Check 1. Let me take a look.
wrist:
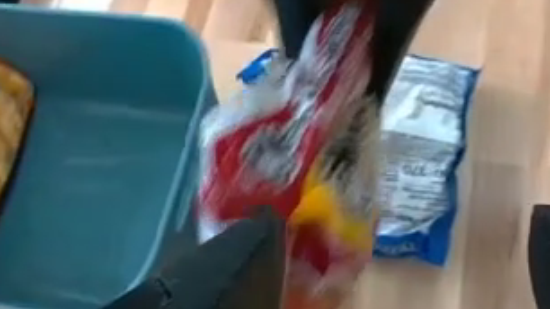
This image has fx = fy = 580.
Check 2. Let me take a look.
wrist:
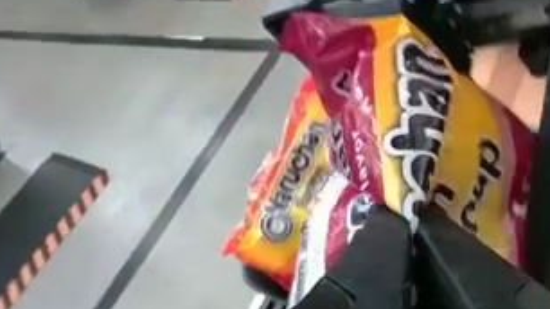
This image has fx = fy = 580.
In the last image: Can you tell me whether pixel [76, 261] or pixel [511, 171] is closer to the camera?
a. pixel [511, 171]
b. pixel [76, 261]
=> a.
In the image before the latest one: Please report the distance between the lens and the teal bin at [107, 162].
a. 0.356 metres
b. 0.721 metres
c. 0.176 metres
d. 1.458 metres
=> a.
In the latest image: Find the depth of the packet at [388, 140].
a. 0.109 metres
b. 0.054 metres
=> a.
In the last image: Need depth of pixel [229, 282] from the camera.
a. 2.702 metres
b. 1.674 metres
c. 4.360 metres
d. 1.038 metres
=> b.
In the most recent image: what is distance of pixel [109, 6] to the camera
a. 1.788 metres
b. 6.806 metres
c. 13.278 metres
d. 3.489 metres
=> d.
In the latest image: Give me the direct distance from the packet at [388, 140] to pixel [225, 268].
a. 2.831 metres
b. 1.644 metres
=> b.
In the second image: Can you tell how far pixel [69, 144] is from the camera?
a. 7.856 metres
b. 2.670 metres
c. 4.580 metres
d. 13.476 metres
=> b.
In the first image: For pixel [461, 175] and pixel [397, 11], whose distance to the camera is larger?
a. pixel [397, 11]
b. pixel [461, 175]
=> b.
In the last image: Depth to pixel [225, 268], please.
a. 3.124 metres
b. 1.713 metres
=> b.
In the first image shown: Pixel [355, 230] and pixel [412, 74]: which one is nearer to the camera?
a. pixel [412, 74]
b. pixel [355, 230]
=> b.
